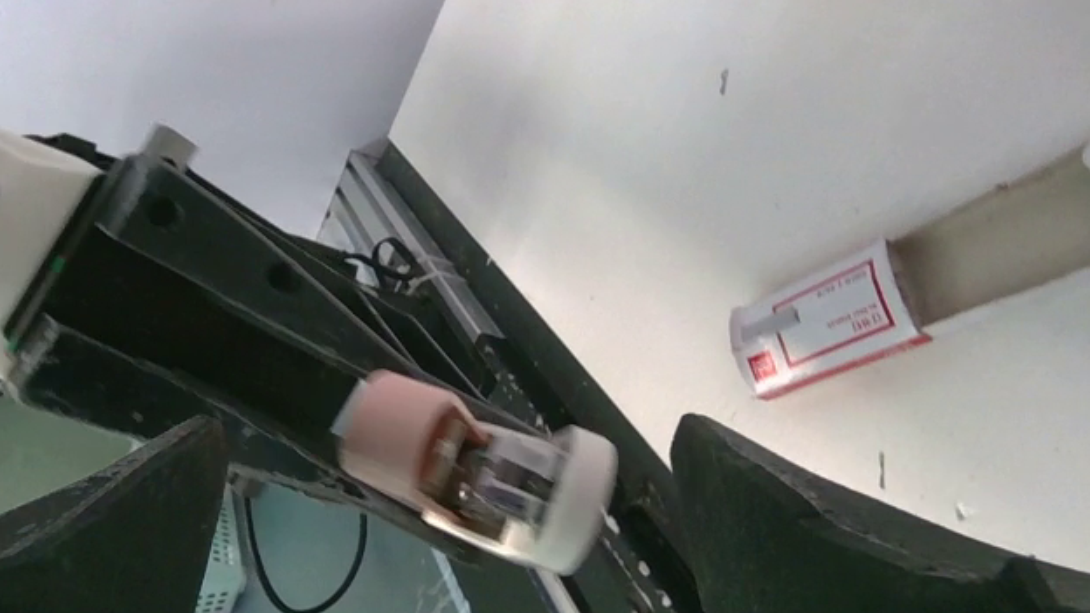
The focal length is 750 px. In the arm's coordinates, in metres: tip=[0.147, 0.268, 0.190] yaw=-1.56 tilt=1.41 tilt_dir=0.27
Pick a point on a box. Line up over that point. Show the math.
Box: pixel (1069, 224)
Where the gripper would land: (459, 431)
Gap right in the image ≈ 0.055 m
Gap up in the image ≈ 0.077 m
Image right, in the arm's axes = (cos(yaw), sin(yaw)) = (cos(-1.56), sin(-1.56)) = (0.011, -1.000)
Image up, in the arm's axes = (-sin(yaw), cos(yaw)) = (1.000, 0.011)
Move = gap right × image right + gap up × image up = 0.055 × (0.011, -1.000) + 0.077 × (1.000, 0.011) = (0.078, -0.054) m
Goal = tip + move = (0.147, 0.268) + (0.078, -0.054) = (0.225, 0.214) m
Distance to move = √(0.078² + (-0.054)²) = 0.095 m
Lined up to begin with (within 0.02 m)? 0.095 ≥ 0.02, so no
